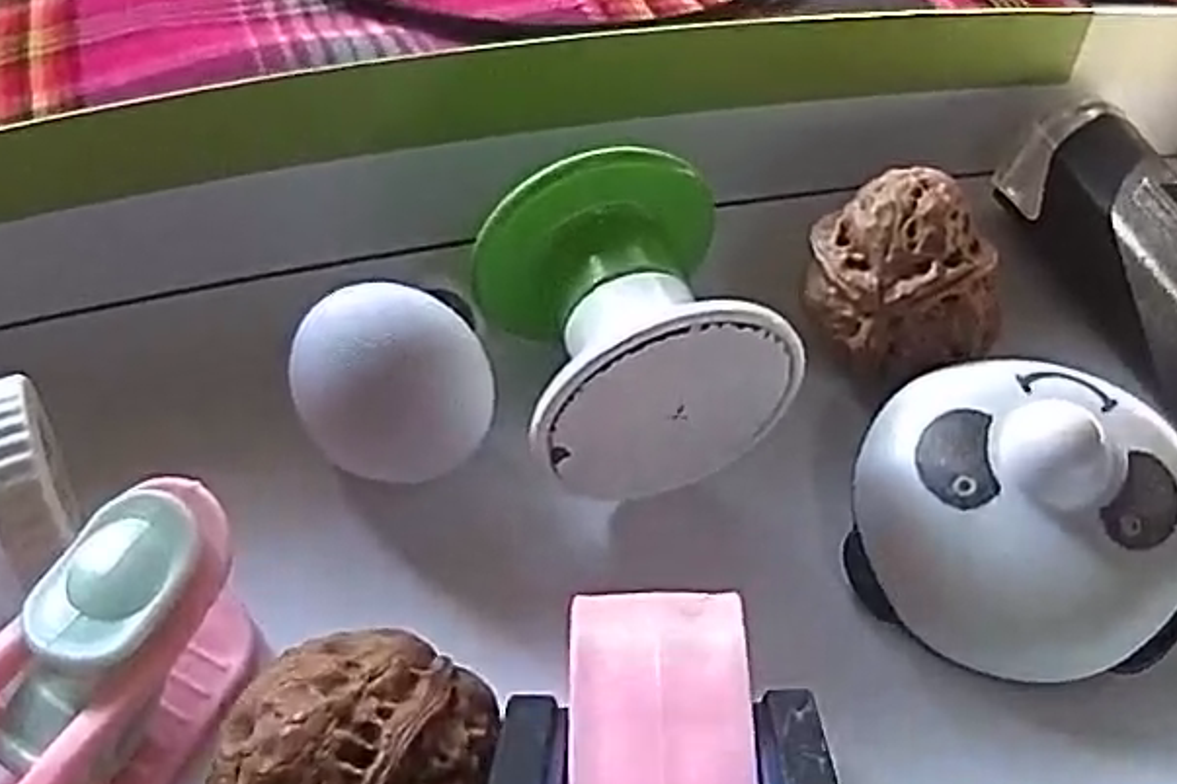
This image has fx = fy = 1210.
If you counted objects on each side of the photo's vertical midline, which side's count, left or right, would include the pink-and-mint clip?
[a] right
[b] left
b
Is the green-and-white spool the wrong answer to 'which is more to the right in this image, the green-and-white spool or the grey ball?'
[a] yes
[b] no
b
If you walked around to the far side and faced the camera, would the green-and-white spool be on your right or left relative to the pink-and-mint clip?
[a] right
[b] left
b
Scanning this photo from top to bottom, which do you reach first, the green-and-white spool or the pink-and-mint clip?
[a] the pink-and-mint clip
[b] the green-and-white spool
b
